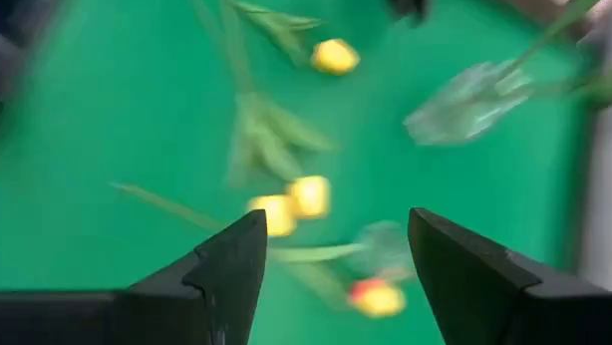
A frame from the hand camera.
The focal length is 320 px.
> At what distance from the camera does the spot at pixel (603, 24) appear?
53.4cm
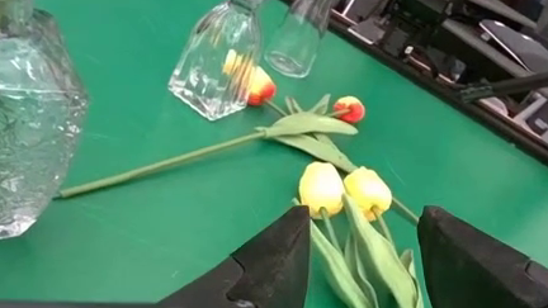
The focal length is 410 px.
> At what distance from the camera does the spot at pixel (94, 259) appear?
21.4cm
